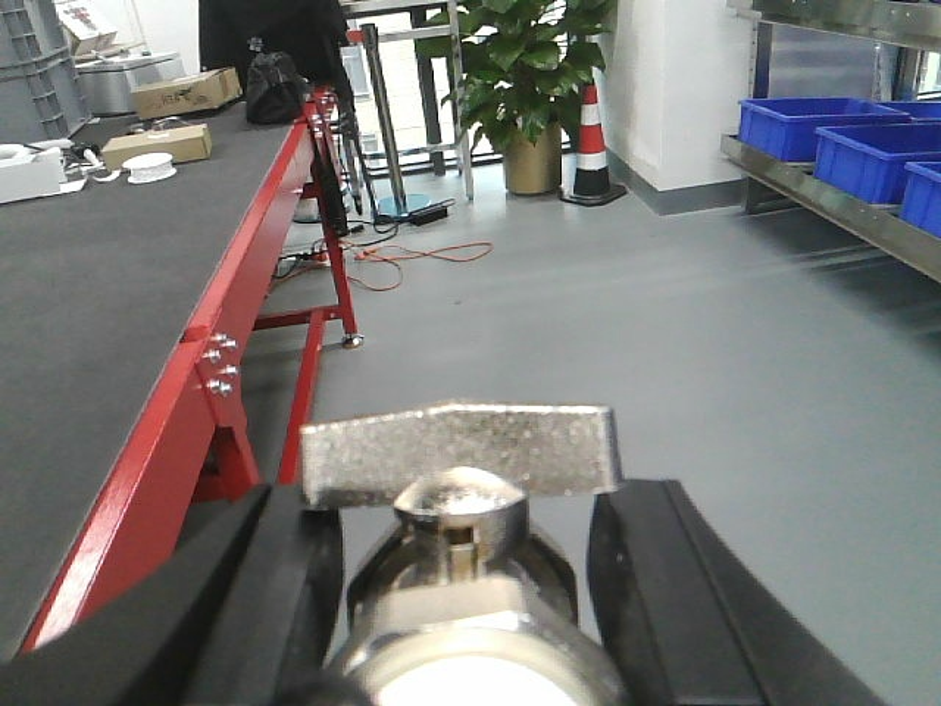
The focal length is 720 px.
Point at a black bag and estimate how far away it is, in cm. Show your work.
Location: (274, 84)
Edge pixels: (245, 80), (308, 88)
Apparent span = sqrt((308 - 245)^2 + (88 - 80)^2) = 64 px
True span ≈ 17.0 cm
Distance = focal length * true span / apparent span = 720 * 17.0 / 64 = 191.2 cm
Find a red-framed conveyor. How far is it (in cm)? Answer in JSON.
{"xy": [103, 296], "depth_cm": 104.8}
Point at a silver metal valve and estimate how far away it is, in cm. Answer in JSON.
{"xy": [456, 450], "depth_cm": 10.5}
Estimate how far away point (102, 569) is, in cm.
57.5
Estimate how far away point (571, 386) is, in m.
2.053
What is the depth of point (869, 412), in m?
1.823
